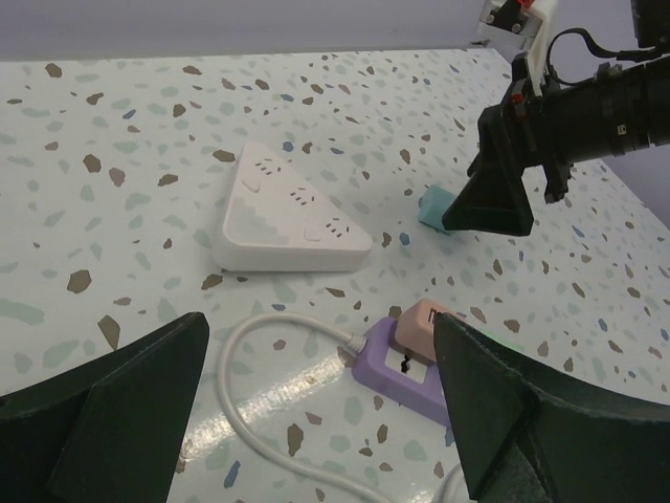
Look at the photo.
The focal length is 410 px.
If the next step is backing off from the purple power strip, which way, left or right in the camera image, should the gripper head? Answer: left
To approach the purple power strip from its side facing toward the gripper, should you come in from the left or right, in the camera's view? Answer: left
Would you need to subtract from the teal plug's x-coordinate to reach the centre's x? Answer: yes
If a tag for the gripper must sit beside it facing the teal plug, should it go on the gripper's left or right side? Answer: right
Suppose the image is mirrored top-to-bottom; is the purple power strip then positioned lower in it than the teal plug? Answer: no
